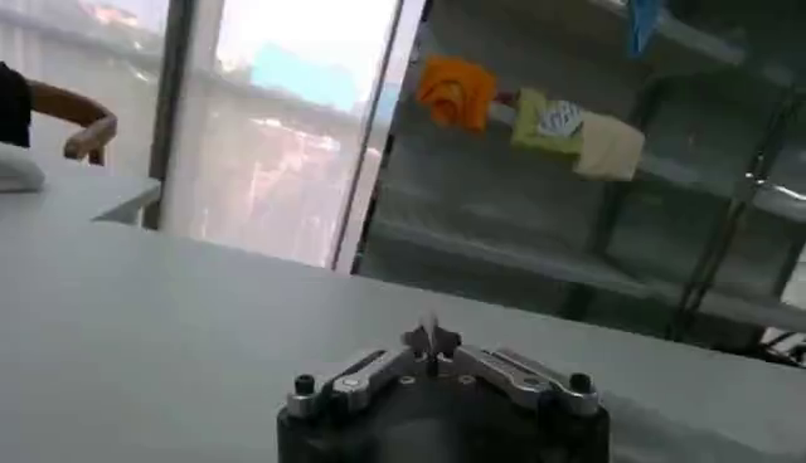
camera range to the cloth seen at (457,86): 0.985 m.
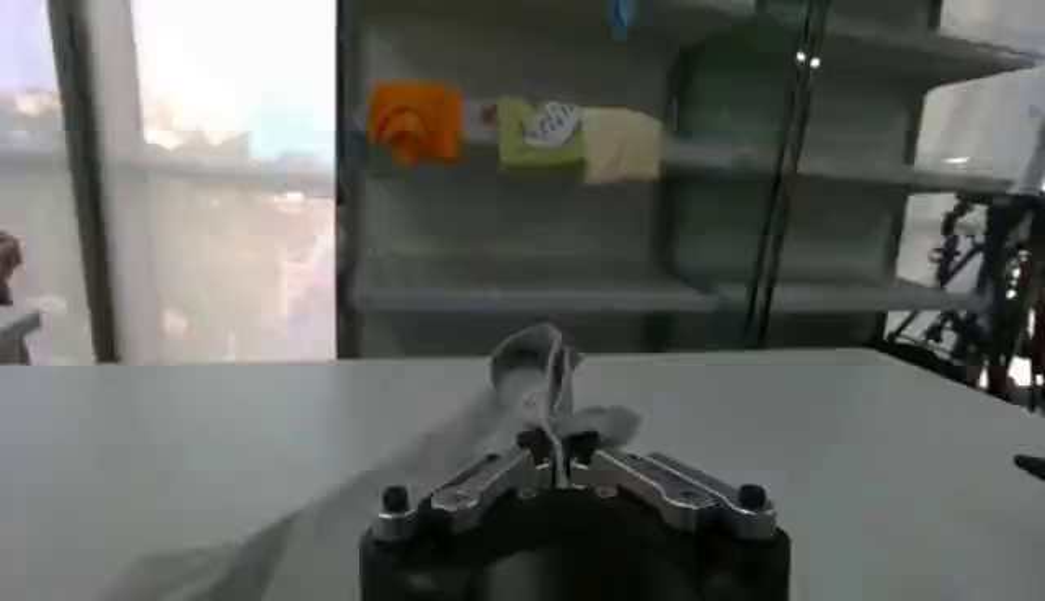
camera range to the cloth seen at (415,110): 1.060 m.
